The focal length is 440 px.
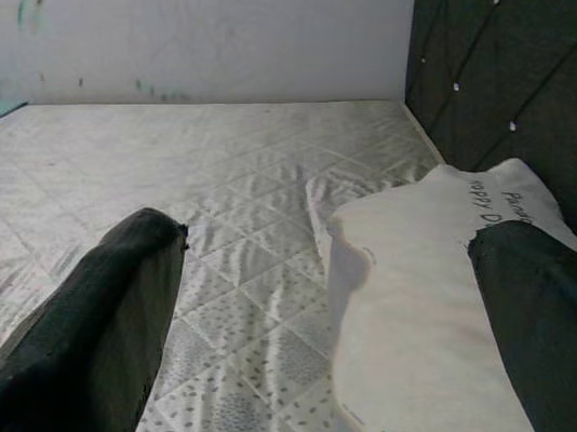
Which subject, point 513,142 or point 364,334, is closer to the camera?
point 364,334

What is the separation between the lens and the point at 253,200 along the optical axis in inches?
35.47

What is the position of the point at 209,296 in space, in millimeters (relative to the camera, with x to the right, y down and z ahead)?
(-118, 121, 663)

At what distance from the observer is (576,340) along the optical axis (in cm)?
6.9

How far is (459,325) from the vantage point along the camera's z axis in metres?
0.378

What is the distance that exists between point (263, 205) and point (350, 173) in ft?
0.747

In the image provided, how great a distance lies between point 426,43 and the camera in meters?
1.136

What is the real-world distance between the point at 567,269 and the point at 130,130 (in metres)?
1.281

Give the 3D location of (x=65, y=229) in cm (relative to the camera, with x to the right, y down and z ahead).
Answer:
(-41.1, 2.5, 82.2)

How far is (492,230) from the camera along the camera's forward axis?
0.097 m

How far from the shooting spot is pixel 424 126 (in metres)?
1.155

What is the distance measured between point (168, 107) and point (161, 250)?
1388mm

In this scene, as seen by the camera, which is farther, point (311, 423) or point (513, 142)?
point (513, 142)

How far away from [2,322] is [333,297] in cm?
46.3

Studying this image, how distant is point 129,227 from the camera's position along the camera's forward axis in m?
0.087

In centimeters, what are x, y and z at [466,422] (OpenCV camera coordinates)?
(12.9, 15.0, 31.9)

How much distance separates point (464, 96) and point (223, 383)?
715 millimetres

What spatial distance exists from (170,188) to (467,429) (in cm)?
76.4

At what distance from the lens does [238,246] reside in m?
0.769

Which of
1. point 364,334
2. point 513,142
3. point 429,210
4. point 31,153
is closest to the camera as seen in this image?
point 364,334

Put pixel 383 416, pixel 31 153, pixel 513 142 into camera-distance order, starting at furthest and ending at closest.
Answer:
pixel 31 153 → pixel 513 142 → pixel 383 416

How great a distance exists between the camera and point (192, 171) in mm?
1013

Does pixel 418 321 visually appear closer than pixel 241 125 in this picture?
Yes
